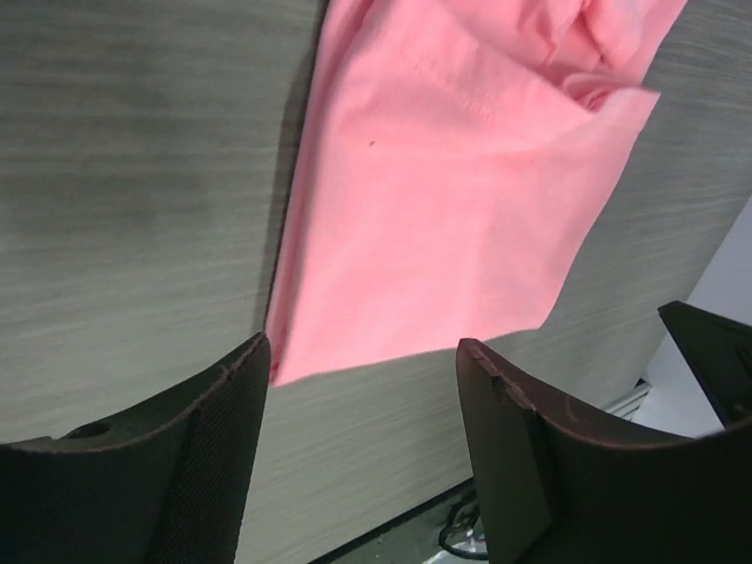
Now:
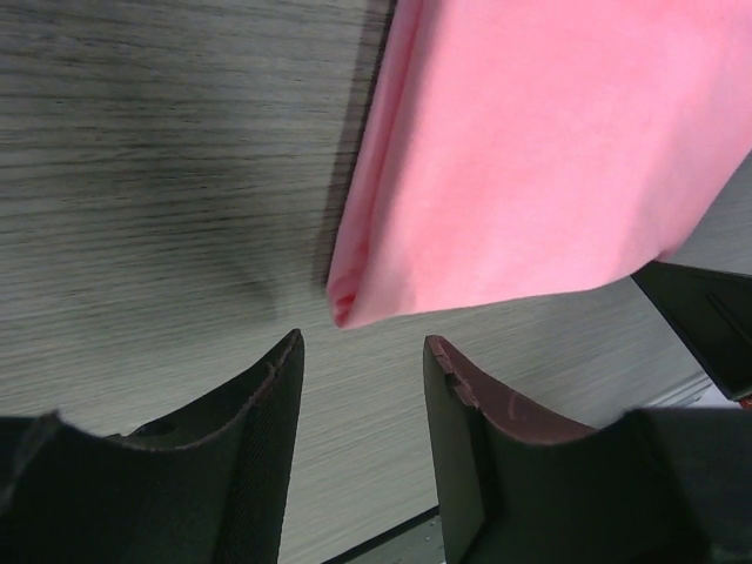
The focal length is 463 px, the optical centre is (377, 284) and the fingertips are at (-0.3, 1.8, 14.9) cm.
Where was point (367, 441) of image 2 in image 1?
[308, 468]
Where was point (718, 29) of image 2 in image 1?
[531, 168]
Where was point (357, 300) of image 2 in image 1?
[280, 367]
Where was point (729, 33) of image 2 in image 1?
[539, 173]
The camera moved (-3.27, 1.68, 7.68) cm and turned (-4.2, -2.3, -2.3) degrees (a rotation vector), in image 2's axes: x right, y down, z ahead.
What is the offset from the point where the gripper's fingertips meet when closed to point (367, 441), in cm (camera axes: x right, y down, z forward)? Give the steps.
Match in image 1: (308, 468)
Lens distortion: small
Without the rotation = (308, 468) rotated by (4.2, 2.3, 2.3) degrees = (322, 426)
Shift in x = 322 − 367 = -45 px
Pixels from centre = 322 − 377 = -55 px
Depth = (focal length × move right − pixels from centre × move ahead) ÷ shift = (463 × (-3.27) − (-55) × 7.68) ÷ (-45) = (-1514.01 − (-422.4)) ÷ (-45) = -1091.61 ÷ (-45) = 24.3 cm
Right of the camera = (x − centre x) × depth ÷ focal length = (367 − 377) × 24.3 ÷ 463 = -0.5 cm
Down from the camera = (y − centre y) × depth ÷ focal length = (441 − 284) × 24.3 ÷ 463 = 8.2 cm
From the fingertips = (right, down, depth) − fingertips = (-0.5, 8.2, 24.3) − (-0.3, 1.8, 14.9) = (-0.2, 6.4, 9.4) cm
Would the fingertips close on that exact spot? no
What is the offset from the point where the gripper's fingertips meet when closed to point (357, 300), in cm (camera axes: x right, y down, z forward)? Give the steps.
Match in image 1: (280, 367)
Lens distortion: small
Without the rotation = (280, 367) rotated by (4.2, 2.3, 2.3) degrees = (298, 328)
Shift in x = 298 − 357 = -59 px
Pixels from centre = 298 − 377 = -79 px
Depth = (focal length × move right − pixels from centre × move ahead) ÷ shift = (463 × (-3.27) − (-79) × 7.68) ÷ (-59) = (-1514.01 − (-606.72)) ÷ (-59) = -907.29 ÷ (-59) = 15.4 cm
Right of the camera = (x − centre x) × depth ÷ focal length = (357 − 377) × 15.4 ÷ 463 = -0.7 cm
Down from the camera = (y − centre y) × depth ÷ focal length = (300 − 284) × 15.4 ÷ 463 = 0.5 cm
From the fingertips = (right, down, depth) − fingertips = (-0.7, 0.5, 15.4) − (-0.3, 1.8, 14.9) = (-0.4, -1.3, 0.5) cm
Would the fingertips close on that exact spot? maybe
